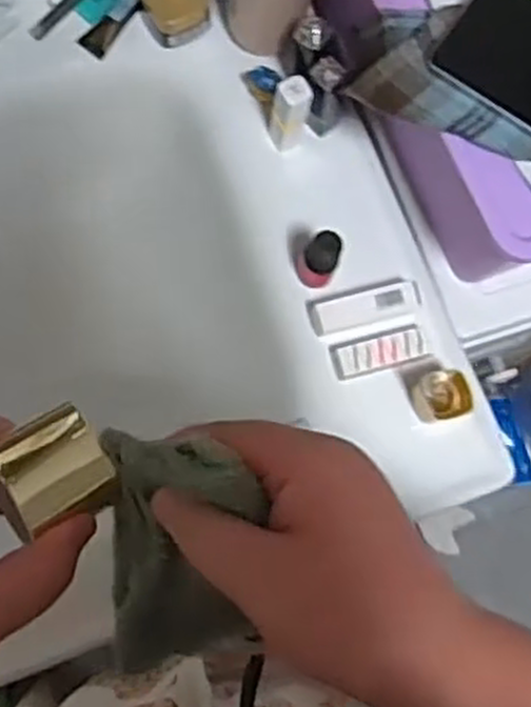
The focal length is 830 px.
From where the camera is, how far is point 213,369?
65.1 centimetres

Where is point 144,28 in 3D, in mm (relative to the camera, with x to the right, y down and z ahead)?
(-91, -244, 599)

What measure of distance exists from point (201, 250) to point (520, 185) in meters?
0.247

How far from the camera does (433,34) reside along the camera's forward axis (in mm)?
480

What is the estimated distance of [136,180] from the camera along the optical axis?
2.075 ft

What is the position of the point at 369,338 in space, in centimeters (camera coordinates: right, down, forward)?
(6.8, -1.2, 56.2)

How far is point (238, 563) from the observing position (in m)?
0.272

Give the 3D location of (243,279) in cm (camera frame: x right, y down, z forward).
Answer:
(-1.7, -5.7, 61.8)

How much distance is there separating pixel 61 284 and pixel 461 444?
0.333 meters

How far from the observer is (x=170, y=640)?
31.5cm

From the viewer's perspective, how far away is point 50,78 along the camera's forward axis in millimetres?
599

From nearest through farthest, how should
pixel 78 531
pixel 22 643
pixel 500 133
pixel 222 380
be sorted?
1. pixel 78 531
2. pixel 500 133
3. pixel 22 643
4. pixel 222 380

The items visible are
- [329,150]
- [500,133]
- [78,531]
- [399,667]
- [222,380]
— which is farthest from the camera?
[222,380]

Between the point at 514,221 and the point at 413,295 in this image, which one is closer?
the point at 514,221

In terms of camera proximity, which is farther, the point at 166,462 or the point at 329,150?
the point at 329,150

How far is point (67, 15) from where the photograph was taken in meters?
0.592

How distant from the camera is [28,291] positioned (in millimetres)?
672

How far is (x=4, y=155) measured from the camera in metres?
0.621

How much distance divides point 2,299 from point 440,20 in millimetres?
405

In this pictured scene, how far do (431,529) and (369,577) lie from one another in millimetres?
1102

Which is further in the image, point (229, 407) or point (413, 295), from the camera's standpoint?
point (229, 407)

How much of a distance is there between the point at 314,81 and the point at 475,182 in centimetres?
13.6

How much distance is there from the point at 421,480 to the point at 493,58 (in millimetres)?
869
